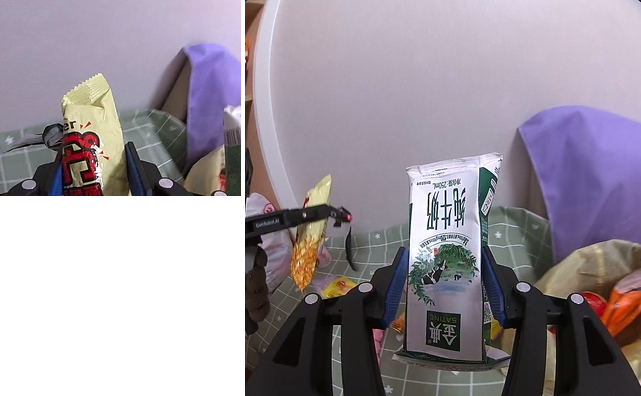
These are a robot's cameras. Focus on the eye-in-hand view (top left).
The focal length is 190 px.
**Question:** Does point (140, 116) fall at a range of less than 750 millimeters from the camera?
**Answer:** yes

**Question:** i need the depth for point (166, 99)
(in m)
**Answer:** ~0.463 meters

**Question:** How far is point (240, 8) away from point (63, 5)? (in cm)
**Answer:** ~51.8 centimeters

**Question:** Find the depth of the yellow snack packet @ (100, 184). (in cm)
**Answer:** ~8.7 centimeters

